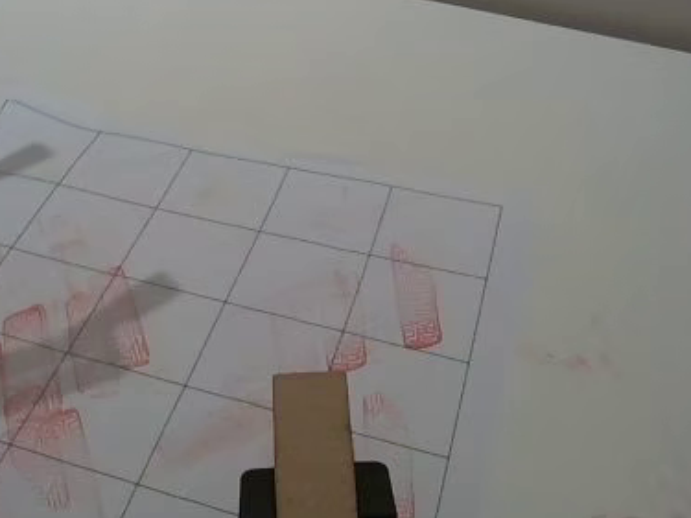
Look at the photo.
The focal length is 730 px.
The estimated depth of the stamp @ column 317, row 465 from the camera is 0.16 meters.
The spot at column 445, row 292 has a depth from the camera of 0.23 meters.
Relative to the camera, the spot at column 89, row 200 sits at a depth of 0.26 meters.
